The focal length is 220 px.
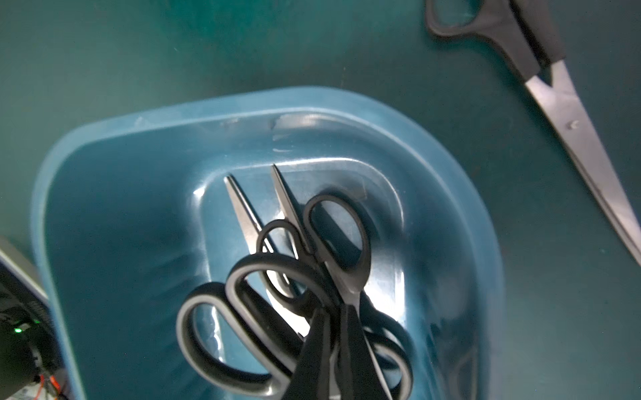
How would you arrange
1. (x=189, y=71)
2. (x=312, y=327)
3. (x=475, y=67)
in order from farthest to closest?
(x=189, y=71) → (x=475, y=67) → (x=312, y=327)

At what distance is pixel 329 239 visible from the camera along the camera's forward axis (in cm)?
13.4

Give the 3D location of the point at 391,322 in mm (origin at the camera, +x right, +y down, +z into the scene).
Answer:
(40, 70, 134)

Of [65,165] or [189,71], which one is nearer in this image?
[65,165]

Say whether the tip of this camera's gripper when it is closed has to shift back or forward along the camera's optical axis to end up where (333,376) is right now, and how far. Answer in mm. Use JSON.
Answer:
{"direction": "back", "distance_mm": 27}

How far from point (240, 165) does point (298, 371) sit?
0.346 ft

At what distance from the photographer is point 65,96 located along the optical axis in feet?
0.557

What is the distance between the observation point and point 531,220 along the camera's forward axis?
0.110 meters

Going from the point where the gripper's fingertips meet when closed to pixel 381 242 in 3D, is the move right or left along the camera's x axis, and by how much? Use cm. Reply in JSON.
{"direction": "right", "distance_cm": 3.2}

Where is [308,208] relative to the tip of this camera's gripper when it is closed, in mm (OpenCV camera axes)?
(-9, -44, 33)

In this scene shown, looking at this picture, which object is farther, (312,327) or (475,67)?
(475,67)

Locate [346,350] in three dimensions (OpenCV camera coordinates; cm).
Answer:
(0.7, 4.3, 6.8)

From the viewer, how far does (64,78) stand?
0.548ft

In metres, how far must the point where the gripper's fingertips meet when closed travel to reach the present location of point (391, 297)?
0.054

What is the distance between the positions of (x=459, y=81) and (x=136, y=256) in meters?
0.181

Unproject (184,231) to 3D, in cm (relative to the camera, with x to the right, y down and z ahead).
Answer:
(-8.8, 2.1, 14.2)

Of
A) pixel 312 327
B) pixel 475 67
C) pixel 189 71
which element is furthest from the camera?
pixel 189 71

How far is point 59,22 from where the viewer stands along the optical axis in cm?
15.9

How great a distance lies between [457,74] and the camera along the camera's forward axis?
0.350 ft

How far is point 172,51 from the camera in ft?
0.463

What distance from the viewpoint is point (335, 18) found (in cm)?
11.5

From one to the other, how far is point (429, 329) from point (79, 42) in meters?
0.285

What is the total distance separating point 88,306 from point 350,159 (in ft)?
0.445

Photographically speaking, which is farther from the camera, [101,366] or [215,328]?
[215,328]

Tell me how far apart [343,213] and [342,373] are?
78 mm

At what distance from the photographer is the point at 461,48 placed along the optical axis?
0.344 ft

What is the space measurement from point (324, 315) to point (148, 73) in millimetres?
177
